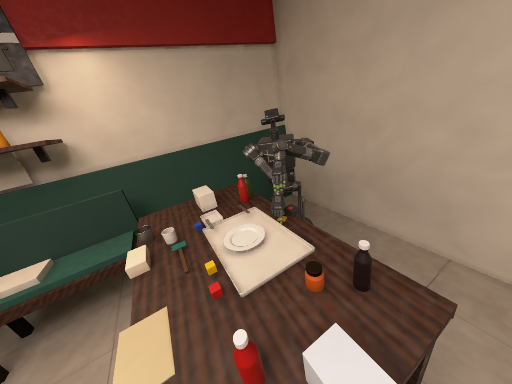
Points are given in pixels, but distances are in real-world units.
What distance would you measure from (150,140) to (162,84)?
578mm

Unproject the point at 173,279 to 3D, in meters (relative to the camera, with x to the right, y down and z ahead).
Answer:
(-0.373, 0.395, 0.837)

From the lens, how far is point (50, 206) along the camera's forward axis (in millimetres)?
1678

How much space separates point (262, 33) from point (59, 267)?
118.84 inches

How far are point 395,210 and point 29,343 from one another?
333.0 cm

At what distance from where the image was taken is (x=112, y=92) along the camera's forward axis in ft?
5.623

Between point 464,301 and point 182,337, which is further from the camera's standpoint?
point 464,301

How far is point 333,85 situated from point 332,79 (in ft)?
0.184

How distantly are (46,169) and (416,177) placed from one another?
3168 mm

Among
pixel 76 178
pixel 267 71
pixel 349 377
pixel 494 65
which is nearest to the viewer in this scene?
pixel 349 377

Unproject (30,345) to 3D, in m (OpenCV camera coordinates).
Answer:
(-1.801, 1.226, 1.478)

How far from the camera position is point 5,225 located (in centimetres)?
134.6

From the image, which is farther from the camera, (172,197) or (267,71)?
(267,71)

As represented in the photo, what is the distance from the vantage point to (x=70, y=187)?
1711 millimetres

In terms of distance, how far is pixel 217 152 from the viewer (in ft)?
7.557

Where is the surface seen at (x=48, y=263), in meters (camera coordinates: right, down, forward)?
(-1.607, 0.554, 1.434)

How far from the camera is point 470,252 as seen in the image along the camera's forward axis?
1.384m

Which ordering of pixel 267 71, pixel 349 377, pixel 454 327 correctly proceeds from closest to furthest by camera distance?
pixel 349 377, pixel 454 327, pixel 267 71

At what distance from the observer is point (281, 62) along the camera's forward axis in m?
2.340

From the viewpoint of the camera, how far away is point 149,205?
2081 mm

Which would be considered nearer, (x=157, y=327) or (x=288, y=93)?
(x=157, y=327)

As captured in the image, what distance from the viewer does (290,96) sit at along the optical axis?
2.407m

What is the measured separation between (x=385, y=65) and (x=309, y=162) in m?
1.262
